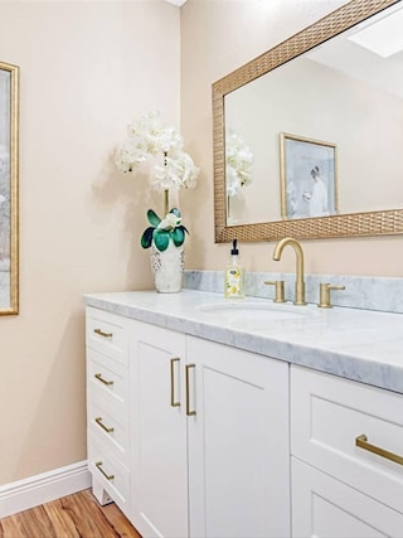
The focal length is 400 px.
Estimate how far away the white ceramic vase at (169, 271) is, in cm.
183.4
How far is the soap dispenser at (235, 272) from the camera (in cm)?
157.9
